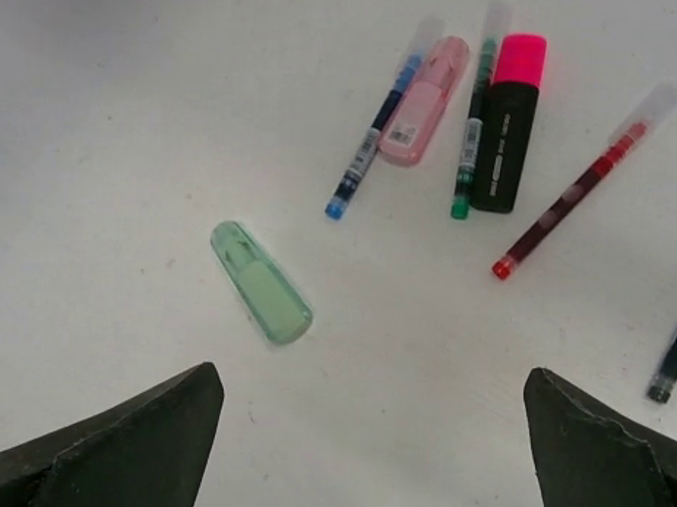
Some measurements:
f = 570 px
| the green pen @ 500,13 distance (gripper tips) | 29 cm |
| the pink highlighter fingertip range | 22 cm |
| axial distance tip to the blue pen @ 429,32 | 28 cm |
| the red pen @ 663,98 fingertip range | 26 cm |
